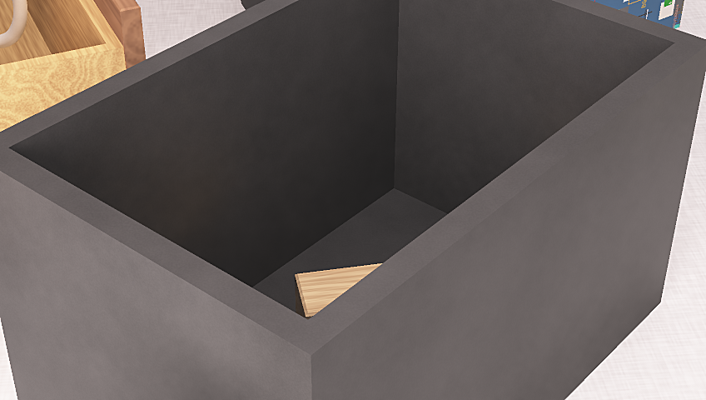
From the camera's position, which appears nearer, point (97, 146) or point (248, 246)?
point (97, 146)

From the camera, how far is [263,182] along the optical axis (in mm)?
686

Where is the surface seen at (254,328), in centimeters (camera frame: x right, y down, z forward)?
(-3.5, 4.6, 44.2)

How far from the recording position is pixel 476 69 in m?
0.706

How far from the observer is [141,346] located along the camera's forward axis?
50.4 cm

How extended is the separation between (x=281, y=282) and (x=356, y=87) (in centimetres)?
12.2

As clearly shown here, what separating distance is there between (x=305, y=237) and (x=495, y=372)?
0.211 meters

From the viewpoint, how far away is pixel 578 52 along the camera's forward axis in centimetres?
65.4

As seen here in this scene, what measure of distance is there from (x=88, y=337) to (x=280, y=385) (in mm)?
123

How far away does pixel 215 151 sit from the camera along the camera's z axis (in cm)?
64.2

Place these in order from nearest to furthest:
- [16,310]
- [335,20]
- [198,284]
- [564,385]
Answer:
1. [198,284]
2. [16,310]
3. [564,385]
4. [335,20]

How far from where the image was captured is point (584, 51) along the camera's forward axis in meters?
0.651

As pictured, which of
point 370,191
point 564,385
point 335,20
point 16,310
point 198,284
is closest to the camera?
point 198,284

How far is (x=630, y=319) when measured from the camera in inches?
26.82

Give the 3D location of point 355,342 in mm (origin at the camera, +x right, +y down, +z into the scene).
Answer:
(1, 52, 447)

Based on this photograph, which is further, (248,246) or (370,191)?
(370,191)

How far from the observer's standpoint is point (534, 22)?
663 mm

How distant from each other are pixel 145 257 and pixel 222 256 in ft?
0.699

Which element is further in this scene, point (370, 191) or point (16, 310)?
point (370, 191)

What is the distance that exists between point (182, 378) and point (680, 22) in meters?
0.641

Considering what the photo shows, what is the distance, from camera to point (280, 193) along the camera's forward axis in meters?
0.703

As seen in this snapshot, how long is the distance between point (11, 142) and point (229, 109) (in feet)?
0.444

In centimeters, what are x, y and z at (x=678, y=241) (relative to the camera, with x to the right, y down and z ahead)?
(20.1, 2.5, 76.0)
